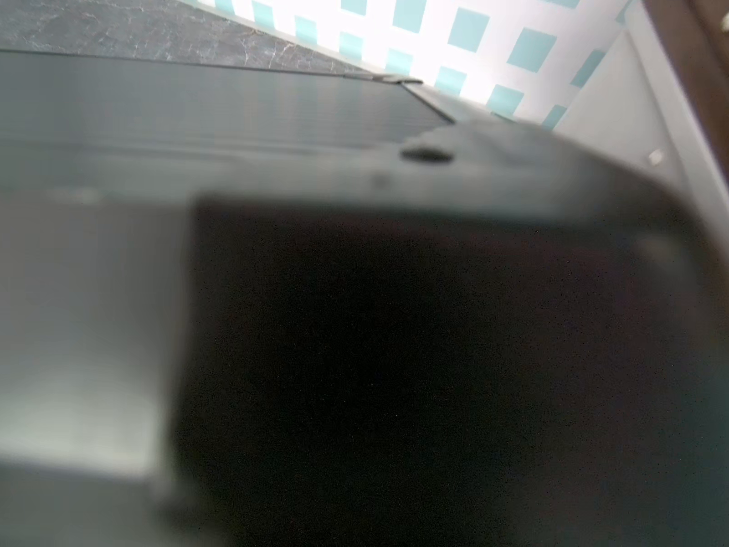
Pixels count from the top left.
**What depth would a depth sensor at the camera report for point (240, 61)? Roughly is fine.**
32 cm.

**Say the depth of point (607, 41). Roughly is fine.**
27 cm.

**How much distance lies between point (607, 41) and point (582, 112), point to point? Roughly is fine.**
14 cm.

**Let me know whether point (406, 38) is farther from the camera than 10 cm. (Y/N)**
Y.

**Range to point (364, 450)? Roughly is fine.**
4 cm.

